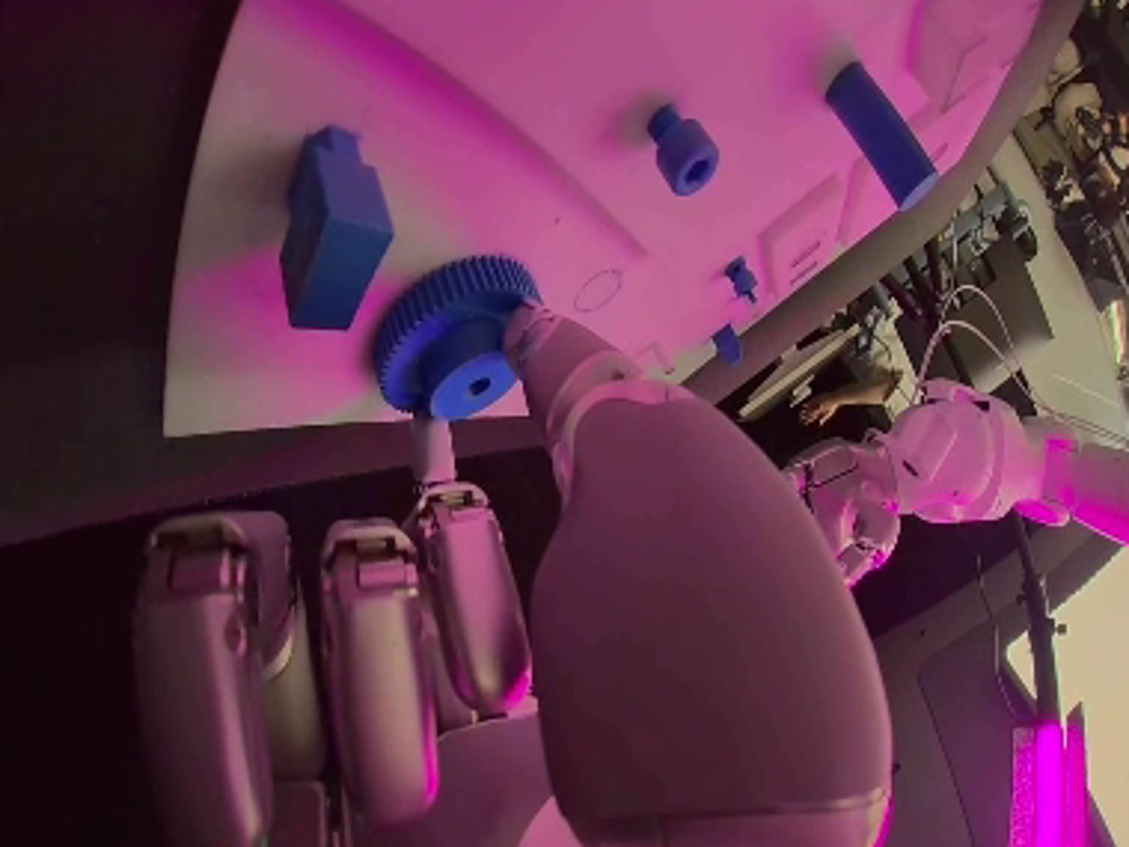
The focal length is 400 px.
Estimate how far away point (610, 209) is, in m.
0.100
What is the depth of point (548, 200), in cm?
10.3
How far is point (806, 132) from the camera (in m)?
0.103
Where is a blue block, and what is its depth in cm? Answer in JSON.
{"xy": [331, 221], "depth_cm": 5.0}
